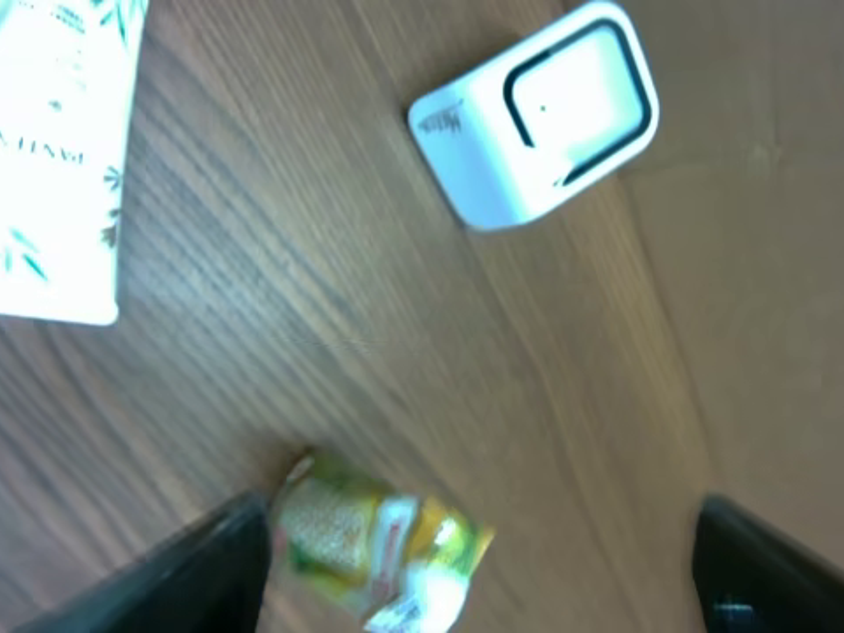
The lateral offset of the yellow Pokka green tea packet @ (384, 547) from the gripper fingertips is 4 cm to the left.
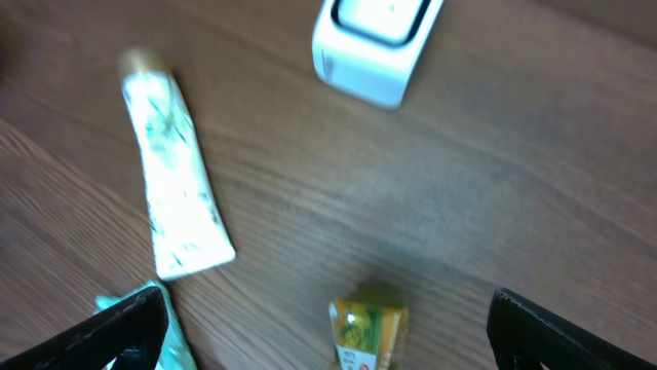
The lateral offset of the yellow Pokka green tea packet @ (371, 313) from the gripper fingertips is 2 cm to the right.
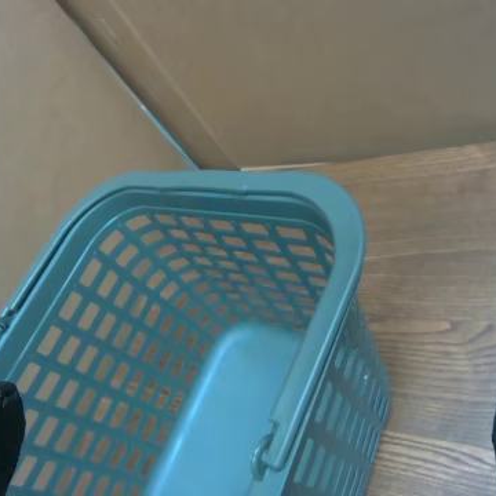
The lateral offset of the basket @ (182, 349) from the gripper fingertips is 8 cm to the left.
